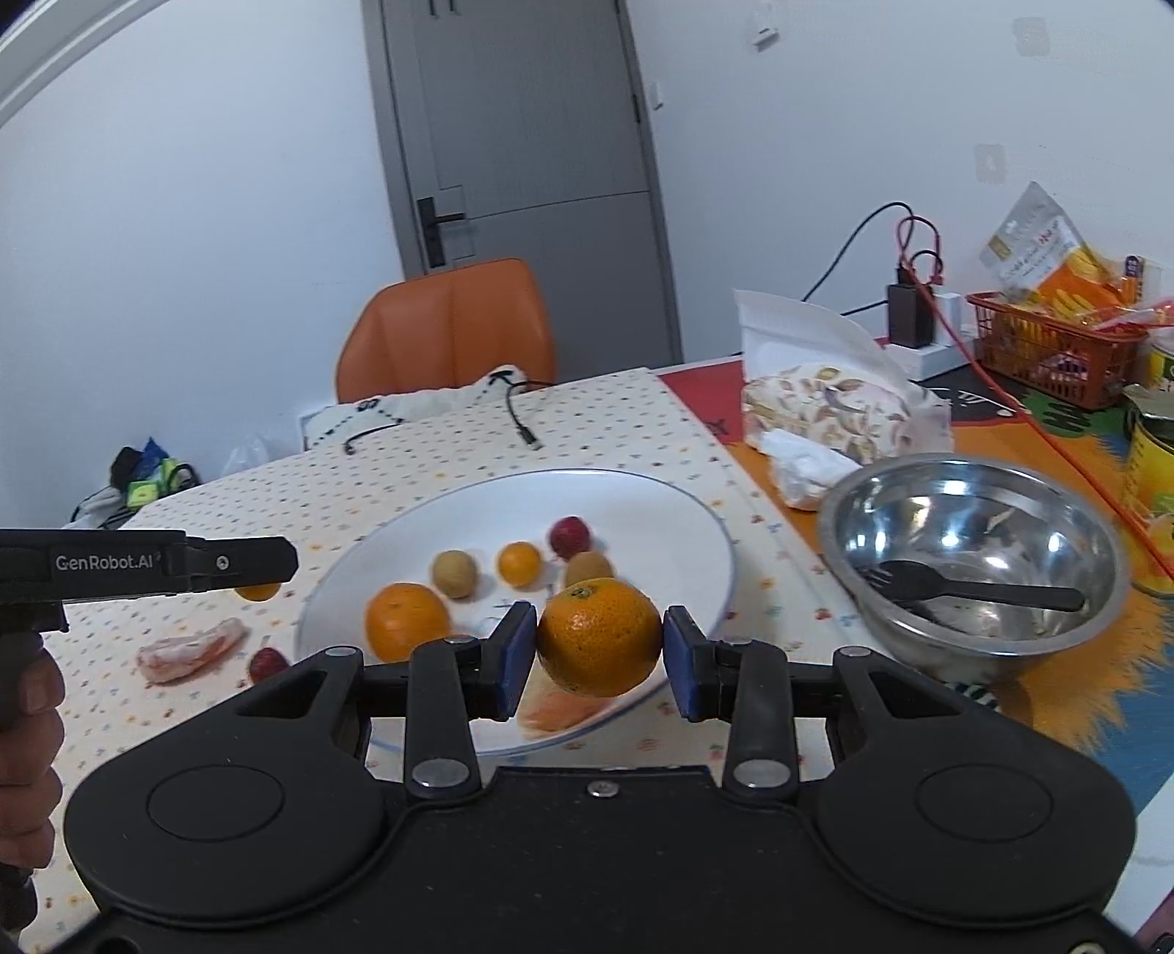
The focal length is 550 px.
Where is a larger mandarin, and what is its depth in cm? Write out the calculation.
Location: (599, 635)
Opposite edges: (599, 578), (599, 697)
Apparent size = 697 - 578 = 119 px
Physical size ≈ 2.8 cm
Depth = focal length * physical size / apparent size = 550 * 2.8 / 119 = 12.9 cm
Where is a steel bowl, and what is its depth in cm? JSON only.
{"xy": [973, 558], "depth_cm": 22.4}
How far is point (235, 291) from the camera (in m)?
1.491
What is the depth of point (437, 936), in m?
0.033
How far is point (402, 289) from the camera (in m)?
1.050
